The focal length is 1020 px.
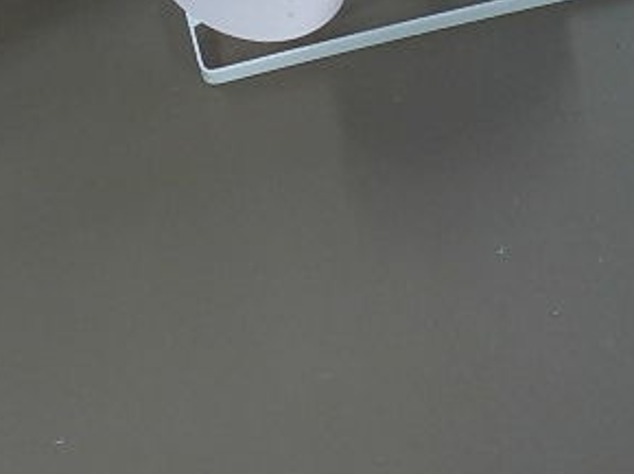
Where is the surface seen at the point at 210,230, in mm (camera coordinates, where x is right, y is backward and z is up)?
(-44, -422, 3)

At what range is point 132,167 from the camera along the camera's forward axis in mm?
427

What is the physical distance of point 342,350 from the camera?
1.357ft

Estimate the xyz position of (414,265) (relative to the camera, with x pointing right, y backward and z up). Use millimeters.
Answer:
(40, -422, -12)

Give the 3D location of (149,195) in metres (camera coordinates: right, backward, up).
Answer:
(-0.070, -0.424, 0.017)

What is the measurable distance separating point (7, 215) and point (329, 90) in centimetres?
14.5

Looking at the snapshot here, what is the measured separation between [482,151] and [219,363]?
5.55 inches

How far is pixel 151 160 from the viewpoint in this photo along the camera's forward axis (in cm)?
42.7

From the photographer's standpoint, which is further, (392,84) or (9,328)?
(392,84)

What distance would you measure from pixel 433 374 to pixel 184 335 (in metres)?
0.10

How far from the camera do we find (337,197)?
1.400 feet

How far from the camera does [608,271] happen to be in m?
0.42

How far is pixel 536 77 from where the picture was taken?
1.443 ft

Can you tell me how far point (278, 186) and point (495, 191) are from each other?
0.09 meters

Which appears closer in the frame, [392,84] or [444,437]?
[444,437]

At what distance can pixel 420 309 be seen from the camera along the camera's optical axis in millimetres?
418

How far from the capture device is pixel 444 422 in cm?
40.9

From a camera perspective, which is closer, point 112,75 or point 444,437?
point 444,437

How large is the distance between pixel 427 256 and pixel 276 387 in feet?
0.27

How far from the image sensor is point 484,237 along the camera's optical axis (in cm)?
42.5

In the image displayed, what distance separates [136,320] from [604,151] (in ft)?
0.68
